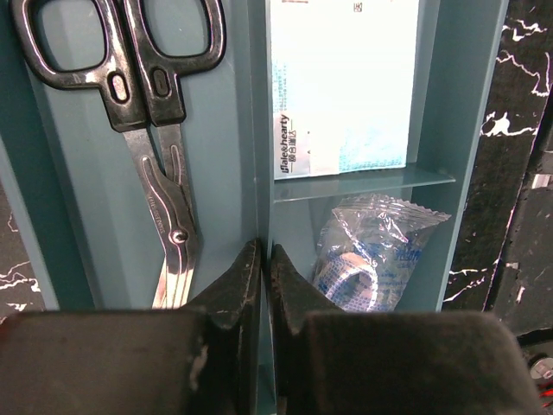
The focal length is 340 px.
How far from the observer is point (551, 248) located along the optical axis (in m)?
0.204

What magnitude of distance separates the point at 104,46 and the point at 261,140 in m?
0.058

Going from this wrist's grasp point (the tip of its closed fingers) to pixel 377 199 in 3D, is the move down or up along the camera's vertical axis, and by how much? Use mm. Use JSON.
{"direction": "up", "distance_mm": 23}

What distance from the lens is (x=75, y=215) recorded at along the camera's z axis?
12.7 cm

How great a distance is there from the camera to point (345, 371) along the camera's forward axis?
0.099ft

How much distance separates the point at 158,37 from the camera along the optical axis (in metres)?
0.110

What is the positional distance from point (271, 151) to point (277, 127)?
0.016 meters

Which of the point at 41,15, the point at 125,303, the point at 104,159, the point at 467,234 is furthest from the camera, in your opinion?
the point at 467,234

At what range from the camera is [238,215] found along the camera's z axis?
5.48 inches

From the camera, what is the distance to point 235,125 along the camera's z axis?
0.413 feet

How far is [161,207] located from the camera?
130 millimetres

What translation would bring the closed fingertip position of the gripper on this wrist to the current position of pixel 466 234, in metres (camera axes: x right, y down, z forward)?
(0.106, -0.005, 0.030)

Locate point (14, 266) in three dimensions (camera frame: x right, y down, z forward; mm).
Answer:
(-99, 22, 130)

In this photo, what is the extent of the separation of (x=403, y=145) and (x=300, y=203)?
4.6 centimetres

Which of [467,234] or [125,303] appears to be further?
[467,234]

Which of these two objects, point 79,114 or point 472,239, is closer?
point 79,114

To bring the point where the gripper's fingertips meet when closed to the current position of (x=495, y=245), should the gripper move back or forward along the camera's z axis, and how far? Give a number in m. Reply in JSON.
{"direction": "forward", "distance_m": 0.038}

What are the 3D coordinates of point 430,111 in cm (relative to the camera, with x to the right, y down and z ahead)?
(6.3, -3.9, 13.2)

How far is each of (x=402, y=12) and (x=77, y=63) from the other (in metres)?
0.109

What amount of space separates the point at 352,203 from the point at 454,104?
0.051m

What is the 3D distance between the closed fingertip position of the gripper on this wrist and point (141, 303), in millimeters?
60

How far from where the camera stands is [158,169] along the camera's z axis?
12.4cm

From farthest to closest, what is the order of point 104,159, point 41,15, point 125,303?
point 125,303 > point 104,159 > point 41,15

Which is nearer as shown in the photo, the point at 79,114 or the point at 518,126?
the point at 79,114

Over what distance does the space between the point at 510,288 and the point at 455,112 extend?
14.6cm

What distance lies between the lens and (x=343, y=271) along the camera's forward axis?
0.137 meters

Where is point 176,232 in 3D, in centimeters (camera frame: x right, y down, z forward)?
(-3.7, 0.9, 13.5)
